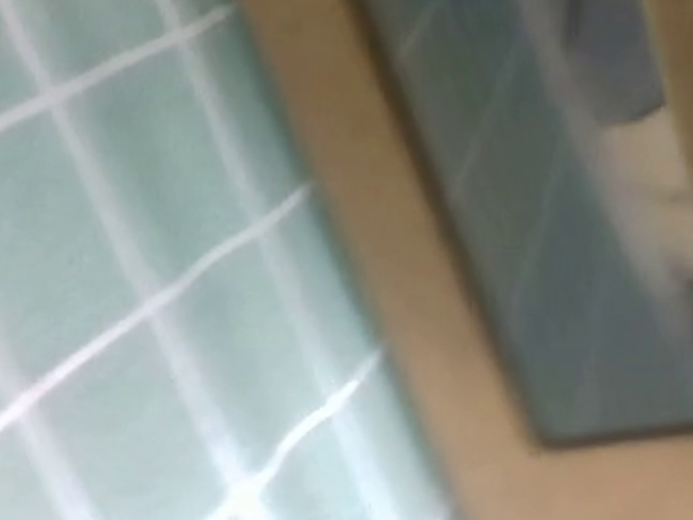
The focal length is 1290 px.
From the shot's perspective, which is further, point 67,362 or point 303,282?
point 303,282

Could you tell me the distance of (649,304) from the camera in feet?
0.94

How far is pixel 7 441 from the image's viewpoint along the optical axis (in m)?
0.25

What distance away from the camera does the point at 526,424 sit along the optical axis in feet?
1.06

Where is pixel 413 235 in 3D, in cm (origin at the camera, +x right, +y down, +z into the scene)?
(1.6, -0.6, 31.3)

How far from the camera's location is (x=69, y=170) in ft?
0.89

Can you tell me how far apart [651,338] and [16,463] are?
5.42 inches

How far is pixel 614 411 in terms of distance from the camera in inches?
12.03

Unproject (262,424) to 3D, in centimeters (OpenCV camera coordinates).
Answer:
(-1.9, 3.8, 30.6)

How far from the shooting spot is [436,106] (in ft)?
0.95

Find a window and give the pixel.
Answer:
[511, 91]

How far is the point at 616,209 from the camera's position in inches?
10.95

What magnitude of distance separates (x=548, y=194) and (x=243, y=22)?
0.09 metres

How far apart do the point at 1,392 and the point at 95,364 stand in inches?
0.94

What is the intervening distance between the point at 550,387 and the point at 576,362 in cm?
1.2

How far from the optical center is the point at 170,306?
0.29 metres
